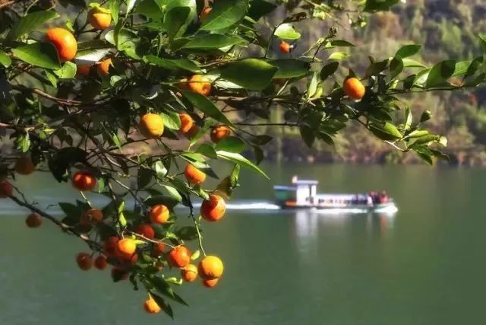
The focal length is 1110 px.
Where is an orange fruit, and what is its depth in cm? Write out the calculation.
Position in the image: (62, 43)
Edges: (51, 28), (74, 58)
Span in pixels = sqrt((74 - 51)^2 + (58 - 28)^2) = 38 px
True span: about 6.0 cm
Distance from the camera = focal length * true span / span in pixels = 1110 * 6.0 / 38 = 175.3 cm
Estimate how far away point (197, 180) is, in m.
2.19
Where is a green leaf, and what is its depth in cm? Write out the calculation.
Position in the image: (213, 42)
Edges: (182, 46), (244, 39)
Span in pixels = sqrt((244 - 182)^2 + (46 - 39)^2) = 62 px
True span: about 9.5 cm
Distance from the camera = focal length * true span / span in pixels = 1110 * 9.5 / 62 = 170.1 cm
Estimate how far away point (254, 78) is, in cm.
168.7
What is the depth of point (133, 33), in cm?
180.3
